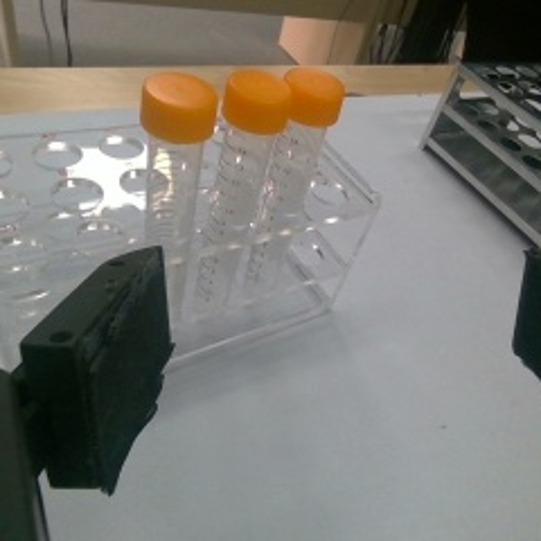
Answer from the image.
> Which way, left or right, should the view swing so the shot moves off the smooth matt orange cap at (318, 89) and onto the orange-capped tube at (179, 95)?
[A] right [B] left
B
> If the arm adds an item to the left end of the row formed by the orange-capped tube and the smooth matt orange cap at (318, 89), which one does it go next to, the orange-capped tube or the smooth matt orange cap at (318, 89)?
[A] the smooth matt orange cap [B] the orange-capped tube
B
